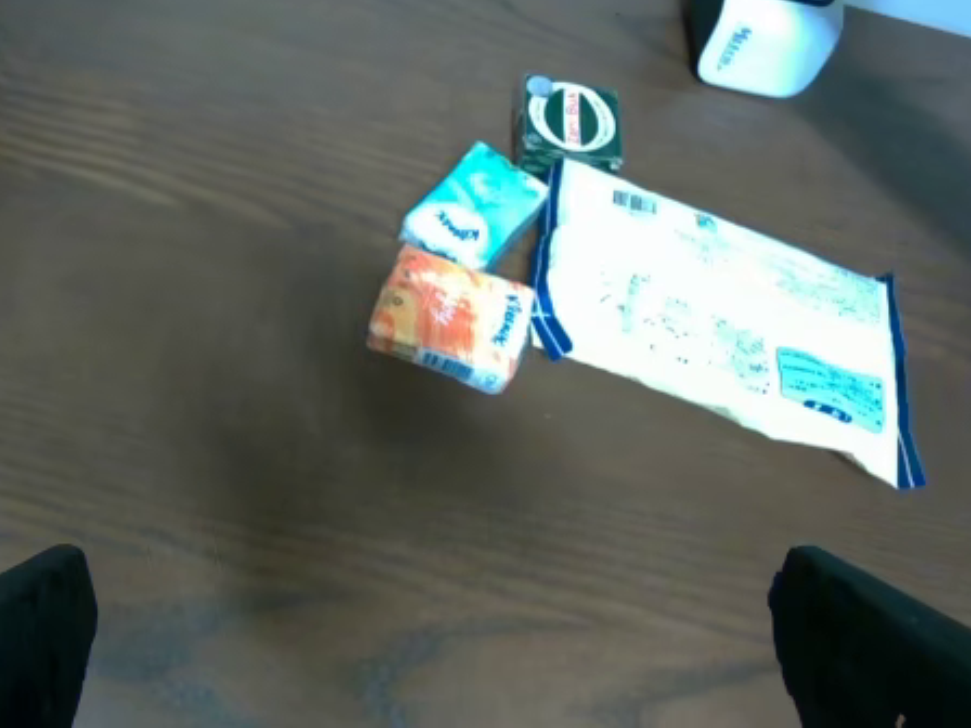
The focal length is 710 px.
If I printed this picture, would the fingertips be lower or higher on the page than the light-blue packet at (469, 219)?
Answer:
Lower.
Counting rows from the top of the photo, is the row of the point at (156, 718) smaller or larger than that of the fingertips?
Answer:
Larger.
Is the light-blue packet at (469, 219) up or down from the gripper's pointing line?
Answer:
Down.
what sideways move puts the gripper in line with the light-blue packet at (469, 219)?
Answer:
Right: 0.8 in.
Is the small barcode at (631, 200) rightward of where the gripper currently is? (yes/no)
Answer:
Yes.
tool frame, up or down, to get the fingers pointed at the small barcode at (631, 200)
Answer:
Down.
